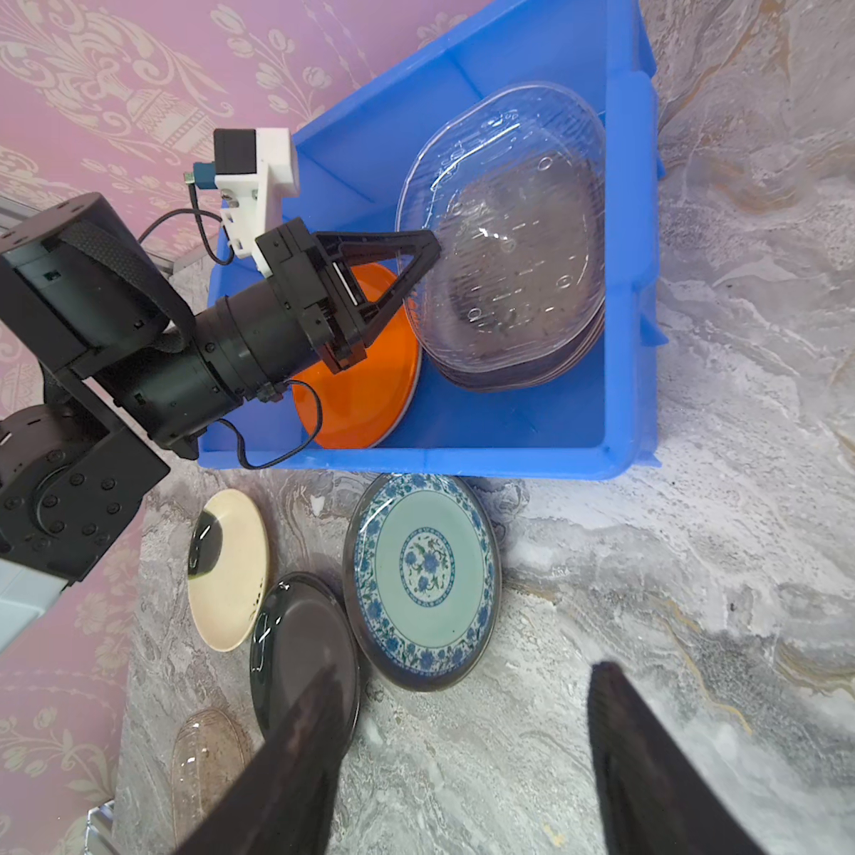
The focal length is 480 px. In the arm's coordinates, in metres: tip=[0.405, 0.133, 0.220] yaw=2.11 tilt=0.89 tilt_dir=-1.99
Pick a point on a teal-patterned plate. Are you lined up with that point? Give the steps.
Teal-patterned plate: pixel (424, 574)
Where the gripper would land if it went straight down: (686, 594)
Offset right in the picture ≈ -0.184 m
Offset up in the picture ≈ 0.002 m
Picture right, in the arm's axes = (cos(yaw), sin(yaw)) = (cos(2.11), sin(2.11)) = (-0.513, 0.858)
Picture up, in the arm's axes = (-sin(yaw), cos(yaw)) = (-0.858, -0.513)
Move = offset right × picture right + offset up × picture up = -0.184 × (-0.513, 0.858) + 0.002 × (-0.858, -0.513) = (0.093, -0.159) m
New position = tip + move = (0.405, 0.133) + (0.093, -0.159) = (0.498, -0.026) m
Length of the move = √(0.093² + (-0.159)²) = 0.184 m
Lined up (within 0.02 m)? 0.184 ≥ 0.02, so no
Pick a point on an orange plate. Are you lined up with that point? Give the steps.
Orange plate: pixel (367, 396)
Where the gripper would land if it went straight down: (686, 594)
Offset right in the picture ≈ -0.232 m
Offset up in the picture ≈ 0.135 m
Picture right, in the arm's axes = (cos(yaw), sin(yaw)) = (cos(2.11), sin(2.11)) = (-0.513, 0.858)
Picture up, in the arm's axes = (-sin(yaw), cos(yaw)) = (-0.858, -0.513)
Move = offset right × picture right + offset up × picture up = -0.232 × (-0.513, 0.858) + 0.135 × (-0.858, -0.513) = (0.003, -0.268) m
New position = tip + move = (0.405, 0.133) + (0.003, -0.268) = (0.408, -0.135) m
Length of the move = √(0.003² + (-0.268)²) = 0.268 m
Lined up (within 0.02 m)? 0.268 ≥ 0.02, so no
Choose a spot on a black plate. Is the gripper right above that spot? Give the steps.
Black plate: pixel (300, 636)
Where the gripper would land if it went straight down: (686, 594)
Offset right in the picture ≈ -0.323 m
Offset up in the picture ≈ -0.054 m
Picture right, in the arm's axes = (cos(yaw), sin(yaw)) = (cos(2.11), sin(2.11)) = (-0.513, 0.858)
Picture up, in the arm's axes = (-sin(yaw), cos(yaw)) = (-0.858, -0.513)
Move = offset right × picture right + offset up × picture up = -0.323 × (-0.513, 0.858) + (-0.054) × (-0.858, -0.513) = (0.212, -0.249) m
New position = tip + move = (0.405, 0.133) + (0.212, -0.249) = (0.617, -0.116) m
Length of the move = √(0.212² + (-0.249)²) = 0.327 m
Lined up (within 0.02 m)? 0.327 ≥ 0.02, so no
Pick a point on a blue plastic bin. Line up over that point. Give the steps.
Blue plastic bin: pixel (362, 162)
Where the gripper would land if it went straight down: (686, 594)
Offset right in the picture ≈ -0.198 m
Offset up in the picture ≈ 0.299 m
Picture right, in the arm's axes = (cos(yaw), sin(yaw)) = (cos(2.11), sin(2.11)) = (-0.513, 0.858)
Picture up, in the arm's axes = (-sin(yaw), cos(yaw)) = (-0.858, -0.513)
Move = offset right × picture right + offset up × picture up = -0.198 × (-0.513, 0.858) + 0.299 × (-0.858, -0.513) = (-0.155, -0.323) m
New position = tip + move = (0.405, 0.133) + (-0.155, -0.323) = (0.250, -0.190) m
Length of the move = √((-0.155)² + (-0.323)²) = 0.358 m
Lined up to begin with (within 0.02 m)? 0.358 ≥ 0.02, so no
